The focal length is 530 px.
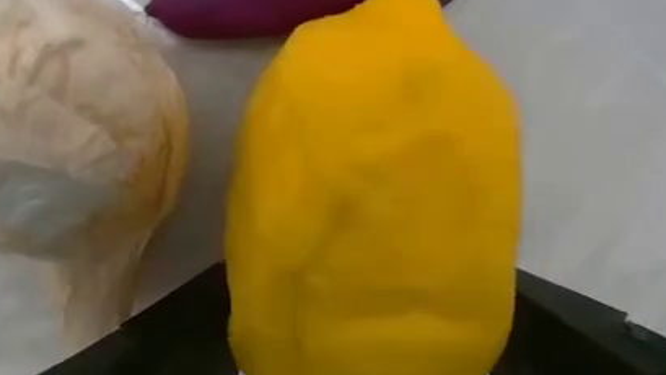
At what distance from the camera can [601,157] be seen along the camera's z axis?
0.113 m

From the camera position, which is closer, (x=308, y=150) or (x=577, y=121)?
(x=308, y=150)

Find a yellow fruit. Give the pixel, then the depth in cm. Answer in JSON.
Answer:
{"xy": [372, 202], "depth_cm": 6.7}

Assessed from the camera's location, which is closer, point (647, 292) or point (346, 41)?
point (346, 41)

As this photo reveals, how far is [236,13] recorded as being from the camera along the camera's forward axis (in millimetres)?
81

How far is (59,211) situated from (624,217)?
11.0cm

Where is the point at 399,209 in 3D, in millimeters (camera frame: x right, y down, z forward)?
(8, 3, 68)

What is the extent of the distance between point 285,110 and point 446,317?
35mm

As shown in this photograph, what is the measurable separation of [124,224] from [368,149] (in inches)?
1.58

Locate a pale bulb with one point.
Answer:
(21,139)

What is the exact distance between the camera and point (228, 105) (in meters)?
0.094

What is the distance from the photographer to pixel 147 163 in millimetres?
75

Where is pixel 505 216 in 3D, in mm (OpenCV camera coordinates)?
(23, 4, 72)

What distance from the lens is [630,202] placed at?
11.5 cm

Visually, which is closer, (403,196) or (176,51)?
(403,196)

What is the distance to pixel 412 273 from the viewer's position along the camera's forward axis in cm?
7.0

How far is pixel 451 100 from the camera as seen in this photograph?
0.224ft

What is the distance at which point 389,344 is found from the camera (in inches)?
2.81
